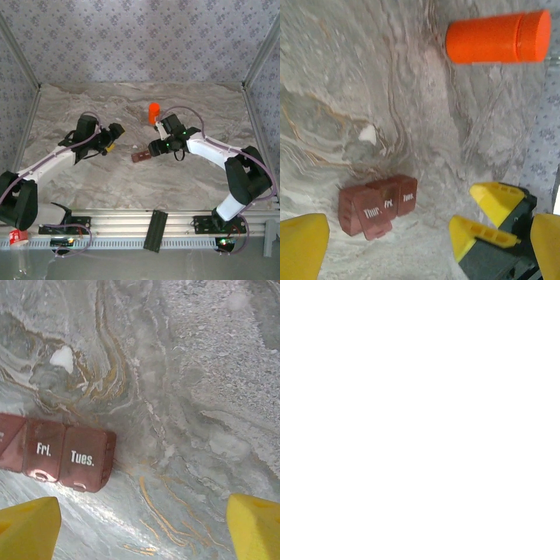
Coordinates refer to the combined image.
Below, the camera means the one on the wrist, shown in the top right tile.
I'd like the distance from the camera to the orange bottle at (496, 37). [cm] 24.2 centimeters.
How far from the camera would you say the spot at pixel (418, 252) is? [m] 0.326 meters.
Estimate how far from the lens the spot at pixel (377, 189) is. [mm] 212 millimeters.
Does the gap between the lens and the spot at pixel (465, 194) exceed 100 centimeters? No.
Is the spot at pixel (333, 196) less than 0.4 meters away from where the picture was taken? Yes.
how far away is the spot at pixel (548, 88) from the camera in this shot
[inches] 29.3 inches.
